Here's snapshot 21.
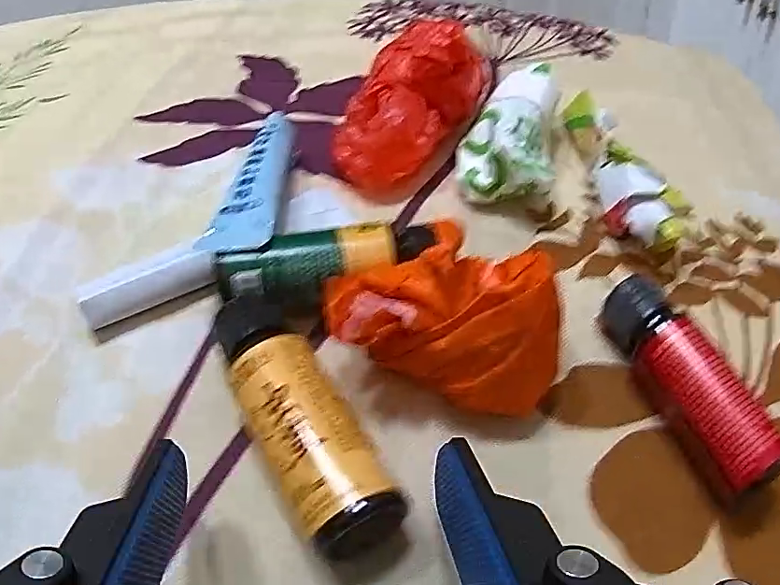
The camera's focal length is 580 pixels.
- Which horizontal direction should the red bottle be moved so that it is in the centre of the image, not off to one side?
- left
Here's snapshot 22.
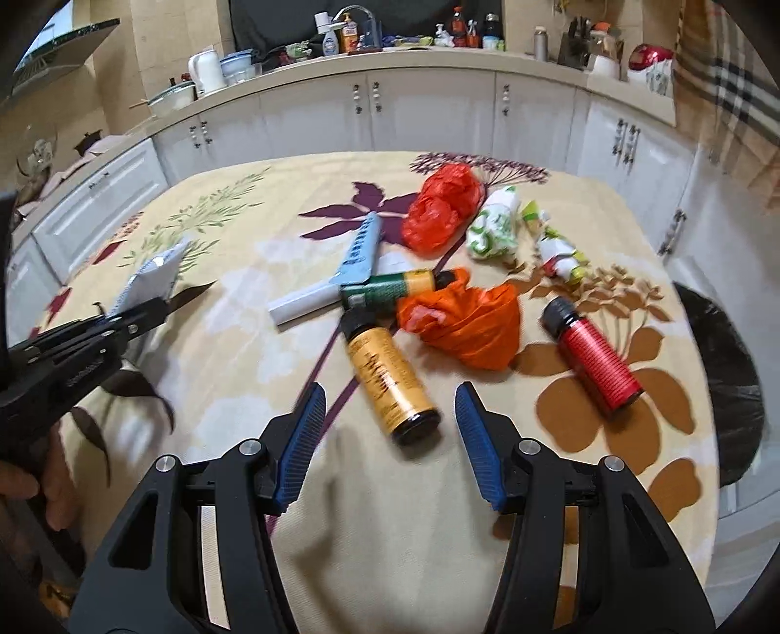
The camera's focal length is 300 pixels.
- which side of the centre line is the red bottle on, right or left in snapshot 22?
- right
